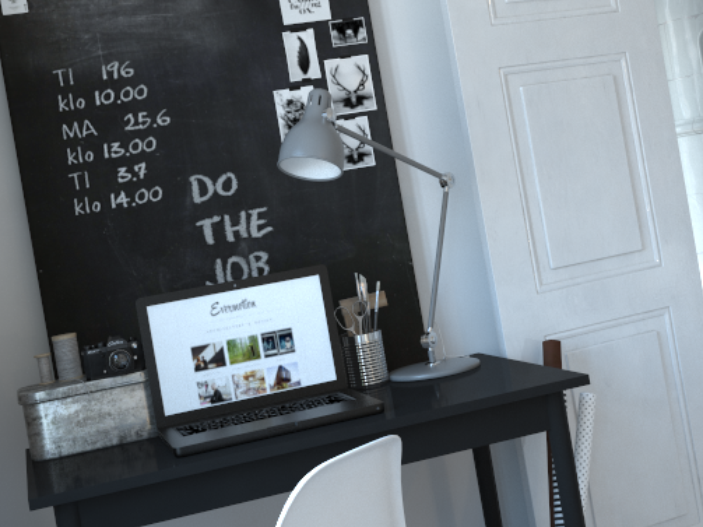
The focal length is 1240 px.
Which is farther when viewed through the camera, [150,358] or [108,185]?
[108,185]

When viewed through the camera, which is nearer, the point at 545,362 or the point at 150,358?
the point at 150,358

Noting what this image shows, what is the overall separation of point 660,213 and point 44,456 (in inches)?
69.8

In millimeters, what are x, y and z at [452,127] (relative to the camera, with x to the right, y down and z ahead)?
(276, -371, 3374)

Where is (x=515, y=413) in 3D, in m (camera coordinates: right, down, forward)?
(0.35, 0.32, 2.65)

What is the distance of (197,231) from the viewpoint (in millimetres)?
3137

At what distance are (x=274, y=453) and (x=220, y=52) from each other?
3.81ft

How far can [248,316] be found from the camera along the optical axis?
9.32 ft

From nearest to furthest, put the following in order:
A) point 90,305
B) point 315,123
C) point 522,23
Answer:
point 315,123
point 90,305
point 522,23

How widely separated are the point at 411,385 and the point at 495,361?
0.85 feet

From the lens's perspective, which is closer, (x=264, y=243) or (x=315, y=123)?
(x=315, y=123)

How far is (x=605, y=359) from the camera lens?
3.35 metres

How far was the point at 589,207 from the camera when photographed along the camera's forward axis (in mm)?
3343

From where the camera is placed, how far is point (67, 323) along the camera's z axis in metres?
3.05

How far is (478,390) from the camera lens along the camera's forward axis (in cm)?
267

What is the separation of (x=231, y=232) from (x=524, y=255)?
2.53 ft

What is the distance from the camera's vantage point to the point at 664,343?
11.3 ft

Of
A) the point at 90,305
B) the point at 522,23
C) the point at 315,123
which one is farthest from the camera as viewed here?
the point at 522,23

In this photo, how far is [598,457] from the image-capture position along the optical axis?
333 cm

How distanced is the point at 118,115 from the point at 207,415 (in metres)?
0.80

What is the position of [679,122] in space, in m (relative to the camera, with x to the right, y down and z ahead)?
(1.74, -0.75, 6.50)

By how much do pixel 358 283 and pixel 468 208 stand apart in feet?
1.59

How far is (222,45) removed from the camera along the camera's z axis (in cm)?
315
